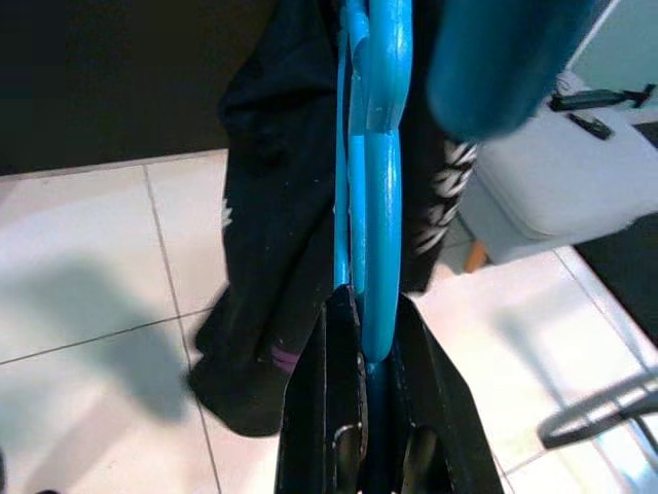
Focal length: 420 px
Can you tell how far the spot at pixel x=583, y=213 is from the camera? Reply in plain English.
0.833 metres from the camera.
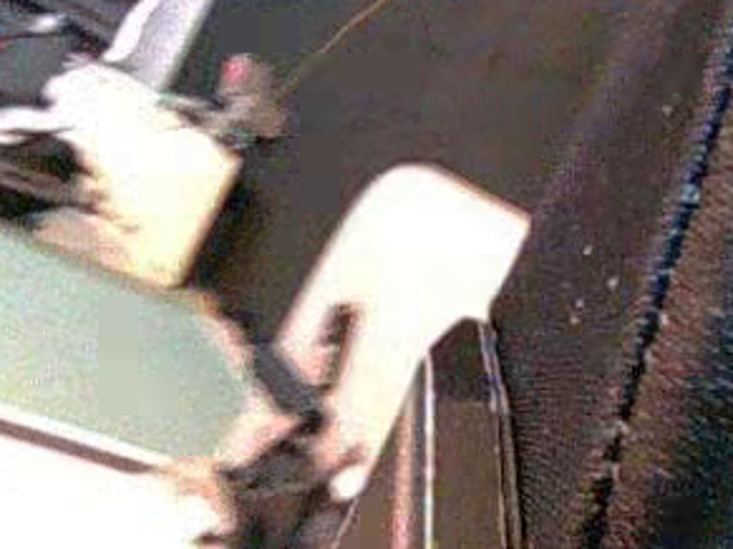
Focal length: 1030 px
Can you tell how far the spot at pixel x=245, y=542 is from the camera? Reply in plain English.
1.058 metres from the camera.
